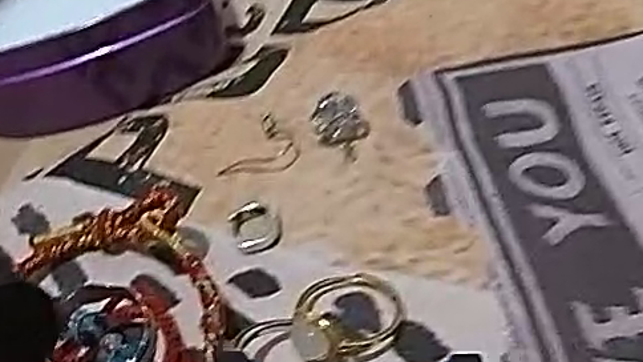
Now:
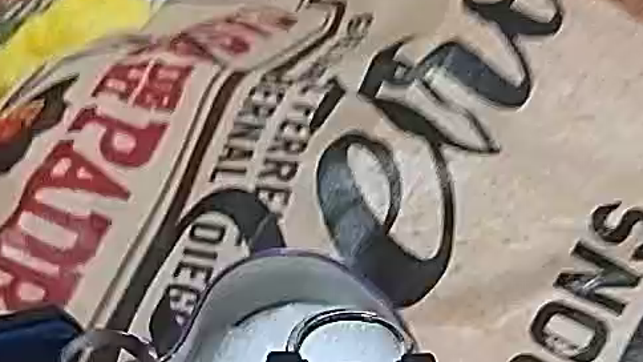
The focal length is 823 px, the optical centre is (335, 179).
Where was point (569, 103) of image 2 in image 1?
out of view
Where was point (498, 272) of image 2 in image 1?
out of view
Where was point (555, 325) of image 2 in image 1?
out of view
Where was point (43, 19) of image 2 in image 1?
out of view
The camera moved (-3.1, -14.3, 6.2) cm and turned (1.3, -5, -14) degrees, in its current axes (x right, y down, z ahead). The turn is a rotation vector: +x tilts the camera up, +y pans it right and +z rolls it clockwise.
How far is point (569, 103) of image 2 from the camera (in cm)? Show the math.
In image 1: out of view, so can't triangulate
Depth by eye ≈ 29.9 cm
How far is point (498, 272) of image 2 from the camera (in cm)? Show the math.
In image 1: out of view, so can't triangulate
Depth by eye ≈ 24.6 cm
